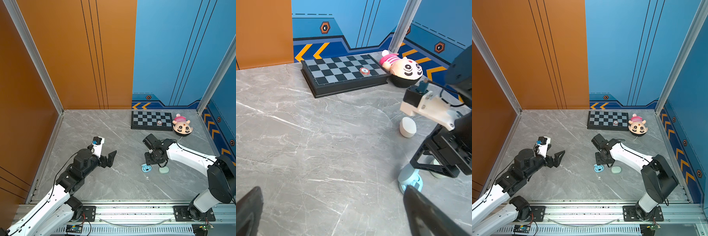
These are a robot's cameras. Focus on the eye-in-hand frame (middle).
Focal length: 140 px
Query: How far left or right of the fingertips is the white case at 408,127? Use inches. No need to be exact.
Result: Approximately 9 inches right.
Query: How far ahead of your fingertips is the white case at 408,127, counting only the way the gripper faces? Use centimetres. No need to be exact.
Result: Close to 28 centimetres.
